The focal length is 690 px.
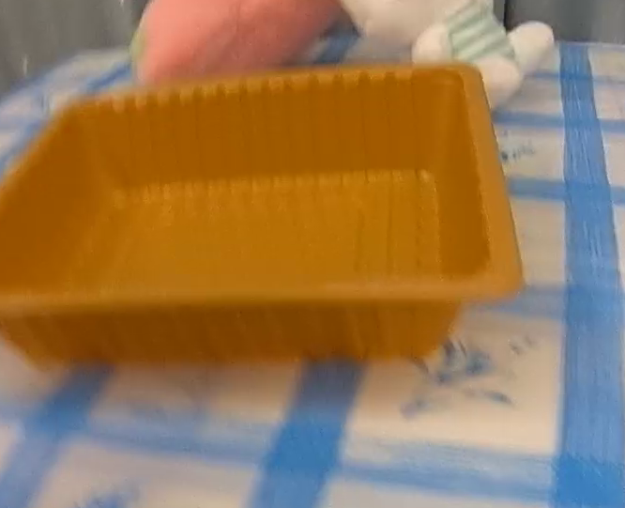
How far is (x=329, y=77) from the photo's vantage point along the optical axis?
420 mm

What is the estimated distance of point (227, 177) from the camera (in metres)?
0.455

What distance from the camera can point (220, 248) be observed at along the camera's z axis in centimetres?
40.1

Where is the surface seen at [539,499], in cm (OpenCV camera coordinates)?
(8.5, 9.0, 24.1)

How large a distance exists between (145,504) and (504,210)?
0.190 m

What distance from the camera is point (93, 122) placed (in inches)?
17.64

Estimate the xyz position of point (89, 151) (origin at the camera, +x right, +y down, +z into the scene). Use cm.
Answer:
(-14.8, -7.2, 45.1)

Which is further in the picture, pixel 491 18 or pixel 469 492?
pixel 491 18

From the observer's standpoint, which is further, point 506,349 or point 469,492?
point 506,349

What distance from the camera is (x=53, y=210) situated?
0.406 m

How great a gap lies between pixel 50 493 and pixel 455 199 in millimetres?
246

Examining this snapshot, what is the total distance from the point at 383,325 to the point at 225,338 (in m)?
0.070

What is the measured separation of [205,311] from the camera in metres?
0.291

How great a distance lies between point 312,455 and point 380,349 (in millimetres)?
58

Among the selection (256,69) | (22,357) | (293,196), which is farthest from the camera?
(256,69)

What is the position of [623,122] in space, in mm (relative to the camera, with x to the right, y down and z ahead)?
(234, -109, 498)

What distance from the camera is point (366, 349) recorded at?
306 millimetres

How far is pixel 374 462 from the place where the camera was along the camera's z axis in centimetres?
26.7

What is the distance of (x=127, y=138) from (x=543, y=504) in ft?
1.123

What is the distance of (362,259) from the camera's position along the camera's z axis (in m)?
0.374

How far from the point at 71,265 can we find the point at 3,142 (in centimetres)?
28.0

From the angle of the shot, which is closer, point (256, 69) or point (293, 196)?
point (293, 196)

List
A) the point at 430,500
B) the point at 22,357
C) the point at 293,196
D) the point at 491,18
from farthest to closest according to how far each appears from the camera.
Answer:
the point at 491,18, the point at 293,196, the point at 22,357, the point at 430,500
